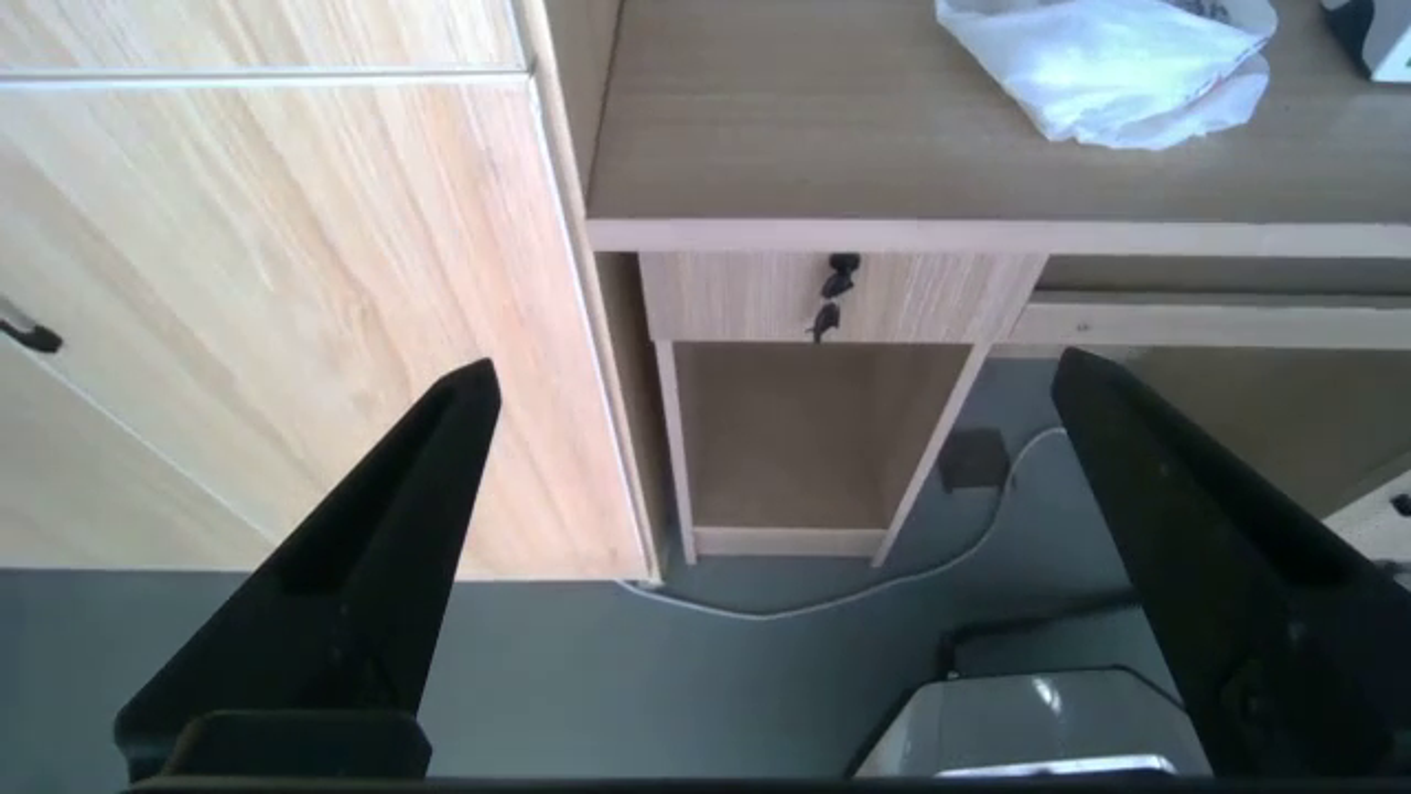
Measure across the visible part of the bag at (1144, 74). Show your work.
Actual size ≈ 18.7 cm
Endpoints: (991, 74), (1268, 74)
Size in the image = 1268 − 991 = 277 px
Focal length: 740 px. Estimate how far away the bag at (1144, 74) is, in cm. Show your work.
Distance from the camera = focal length × actual size / size in the image = 740 × 18.7 / 277 = 50.0 cm
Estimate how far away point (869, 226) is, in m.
0.480
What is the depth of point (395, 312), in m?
0.543
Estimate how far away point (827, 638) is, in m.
1.058
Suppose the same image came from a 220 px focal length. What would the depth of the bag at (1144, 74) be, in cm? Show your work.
Distance from the camera = focal length × actual size / size in the image = 220 × 18.7 / 277 = 14.9 cm
